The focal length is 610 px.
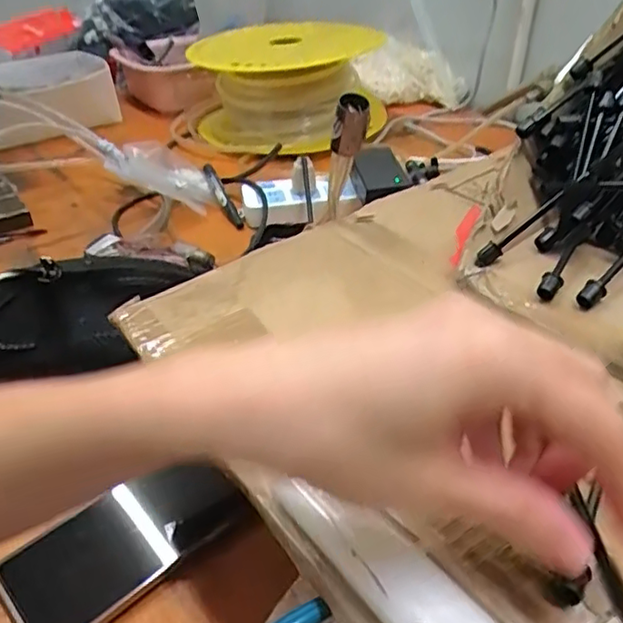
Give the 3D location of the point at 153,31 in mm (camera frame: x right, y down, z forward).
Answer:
(-337, -600, 1307)

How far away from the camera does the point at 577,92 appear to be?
0.378 meters

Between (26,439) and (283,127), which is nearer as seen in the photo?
(26,439)

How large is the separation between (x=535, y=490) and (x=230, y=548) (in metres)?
0.247

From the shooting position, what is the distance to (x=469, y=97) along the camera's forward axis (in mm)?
1068

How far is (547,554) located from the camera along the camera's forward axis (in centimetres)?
17.8

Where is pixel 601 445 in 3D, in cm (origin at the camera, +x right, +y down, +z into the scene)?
(7.9, 3.7, 16.7)

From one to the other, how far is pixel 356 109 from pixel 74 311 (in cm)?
29.9

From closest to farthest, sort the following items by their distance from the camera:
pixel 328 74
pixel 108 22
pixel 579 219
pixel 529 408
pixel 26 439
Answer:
pixel 529 408 < pixel 26 439 < pixel 579 219 < pixel 328 74 < pixel 108 22

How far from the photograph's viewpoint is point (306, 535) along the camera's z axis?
22.5 cm

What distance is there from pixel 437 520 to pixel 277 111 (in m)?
0.800

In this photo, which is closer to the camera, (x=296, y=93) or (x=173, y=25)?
(x=296, y=93)

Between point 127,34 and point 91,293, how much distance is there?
0.973 meters

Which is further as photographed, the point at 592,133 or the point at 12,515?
the point at 592,133

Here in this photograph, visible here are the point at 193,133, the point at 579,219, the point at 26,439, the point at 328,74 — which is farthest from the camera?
the point at 193,133

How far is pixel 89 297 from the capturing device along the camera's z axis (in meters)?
0.516

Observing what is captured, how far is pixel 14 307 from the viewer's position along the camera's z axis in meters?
0.500

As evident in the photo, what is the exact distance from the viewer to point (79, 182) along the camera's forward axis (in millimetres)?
928

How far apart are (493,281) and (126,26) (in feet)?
3.827

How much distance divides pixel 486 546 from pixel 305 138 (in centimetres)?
79.7

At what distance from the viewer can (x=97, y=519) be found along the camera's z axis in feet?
1.316

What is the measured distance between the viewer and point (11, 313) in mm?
500

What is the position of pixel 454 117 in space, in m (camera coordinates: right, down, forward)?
(0.246, -0.333, 1.049)
